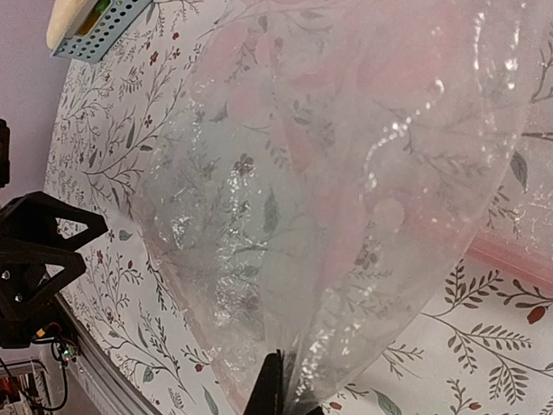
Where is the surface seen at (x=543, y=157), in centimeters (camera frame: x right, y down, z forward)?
(13.3, -2.5, 11.2)

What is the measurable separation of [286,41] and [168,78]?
140 mm

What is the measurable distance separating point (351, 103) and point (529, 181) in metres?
0.11

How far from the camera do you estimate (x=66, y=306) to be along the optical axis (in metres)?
0.42

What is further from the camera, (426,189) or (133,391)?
(133,391)

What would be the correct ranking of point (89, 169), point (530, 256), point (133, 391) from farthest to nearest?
point (89, 169)
point (133, 391)
point (530, 256)

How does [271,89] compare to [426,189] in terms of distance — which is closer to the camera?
[426,189]

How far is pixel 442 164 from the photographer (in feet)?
0.47

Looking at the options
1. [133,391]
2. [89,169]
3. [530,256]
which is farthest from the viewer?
[89,169]

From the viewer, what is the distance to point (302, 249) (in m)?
0.19

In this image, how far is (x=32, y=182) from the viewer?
54.8cm

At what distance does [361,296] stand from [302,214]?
6.1 centimetres

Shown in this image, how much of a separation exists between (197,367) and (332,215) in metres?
0.18

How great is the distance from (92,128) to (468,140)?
1.469 ft

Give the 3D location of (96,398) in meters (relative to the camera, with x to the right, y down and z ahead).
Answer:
(-0.289, 0.307, 0.371)

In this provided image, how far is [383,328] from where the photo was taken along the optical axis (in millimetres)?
152

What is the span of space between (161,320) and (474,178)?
27.4 cm

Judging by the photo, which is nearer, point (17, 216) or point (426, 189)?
point (426, 189)

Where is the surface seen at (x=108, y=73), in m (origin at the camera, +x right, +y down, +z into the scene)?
(-0.242, -0.193, 0.370)

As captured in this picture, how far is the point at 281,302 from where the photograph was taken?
19.2cm

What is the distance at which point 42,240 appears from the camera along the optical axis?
22.0cm

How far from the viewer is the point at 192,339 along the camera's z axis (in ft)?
0.79

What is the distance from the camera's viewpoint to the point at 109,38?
35.6 centimetres
